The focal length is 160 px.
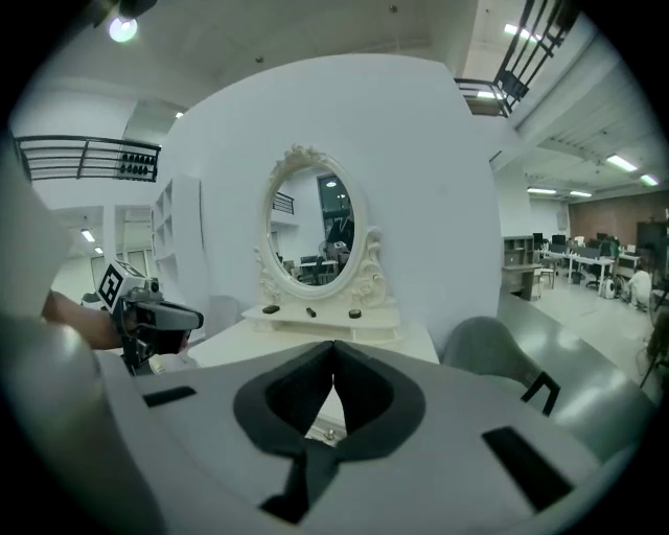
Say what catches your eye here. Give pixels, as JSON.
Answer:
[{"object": "small pale knob", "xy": [329, 434]}]

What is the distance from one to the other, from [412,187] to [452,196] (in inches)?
6.29

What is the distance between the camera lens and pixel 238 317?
868mm

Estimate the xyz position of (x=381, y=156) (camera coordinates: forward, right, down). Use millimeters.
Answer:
(541, 190, -430)

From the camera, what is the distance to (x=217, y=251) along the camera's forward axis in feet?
3.09

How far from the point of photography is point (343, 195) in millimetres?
635

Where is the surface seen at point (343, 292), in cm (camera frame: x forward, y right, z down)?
(66.5, 4.4, 11.8)

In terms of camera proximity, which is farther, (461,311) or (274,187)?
(274,187)

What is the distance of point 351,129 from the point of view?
0.55m

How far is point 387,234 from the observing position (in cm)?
58.6

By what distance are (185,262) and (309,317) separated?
1124 millimetres

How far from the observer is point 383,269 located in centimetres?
61.0

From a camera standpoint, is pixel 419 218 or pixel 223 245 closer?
pixel 419 218

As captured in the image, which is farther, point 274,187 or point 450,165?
point 274,187

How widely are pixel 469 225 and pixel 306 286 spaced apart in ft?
2.45

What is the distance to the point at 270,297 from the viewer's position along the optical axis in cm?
78.9

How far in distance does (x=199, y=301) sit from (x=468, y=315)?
173.8cm

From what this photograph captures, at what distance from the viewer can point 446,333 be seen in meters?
0.56
